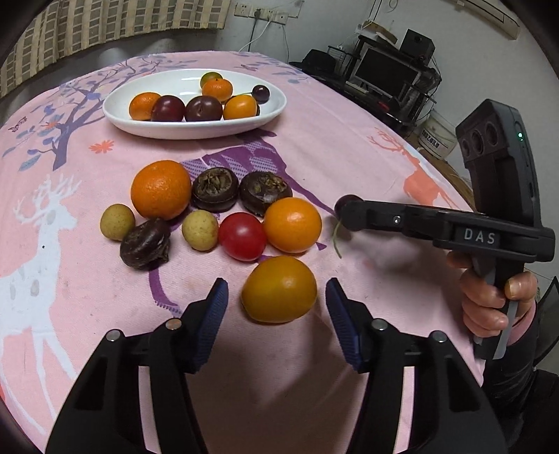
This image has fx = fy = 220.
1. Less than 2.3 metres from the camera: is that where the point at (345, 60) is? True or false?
True.
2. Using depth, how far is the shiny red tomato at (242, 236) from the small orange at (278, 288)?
That's roughly 0.040 metres.
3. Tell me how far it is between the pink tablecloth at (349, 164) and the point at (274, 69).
roughly 0.423 metres
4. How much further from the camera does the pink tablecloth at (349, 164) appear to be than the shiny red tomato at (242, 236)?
0.121 metres more distance.
